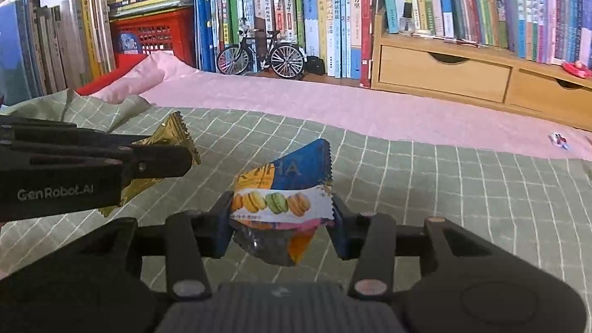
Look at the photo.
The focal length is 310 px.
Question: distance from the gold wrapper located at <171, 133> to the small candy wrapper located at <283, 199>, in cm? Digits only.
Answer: 9.3

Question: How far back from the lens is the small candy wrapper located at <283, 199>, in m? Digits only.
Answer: 0.119

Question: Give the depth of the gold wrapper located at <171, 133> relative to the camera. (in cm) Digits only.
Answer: 18.0

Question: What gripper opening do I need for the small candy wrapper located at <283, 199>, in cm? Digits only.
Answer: 3.9

